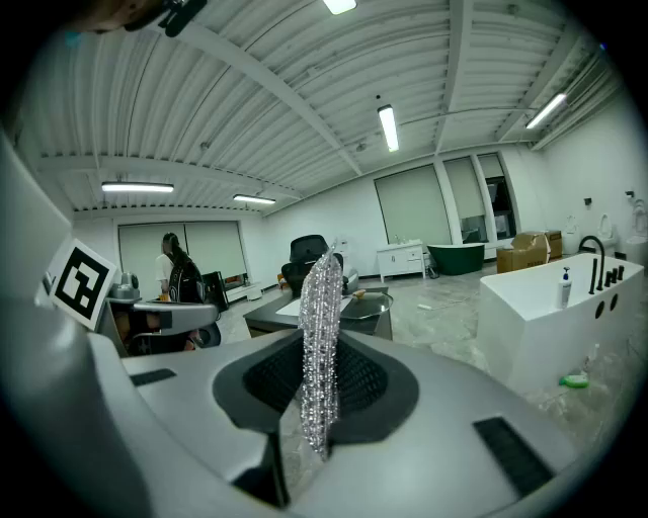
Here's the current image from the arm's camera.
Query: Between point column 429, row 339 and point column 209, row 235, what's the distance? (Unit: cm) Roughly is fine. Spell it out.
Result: Five hundred thirty-five centimetres
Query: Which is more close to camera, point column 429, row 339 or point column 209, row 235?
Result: Point column 429, row 339
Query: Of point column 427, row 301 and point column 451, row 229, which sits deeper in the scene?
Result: Point column 451, row 229
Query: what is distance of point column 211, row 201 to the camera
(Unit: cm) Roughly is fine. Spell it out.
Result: Three hundred forty-seven centimetres
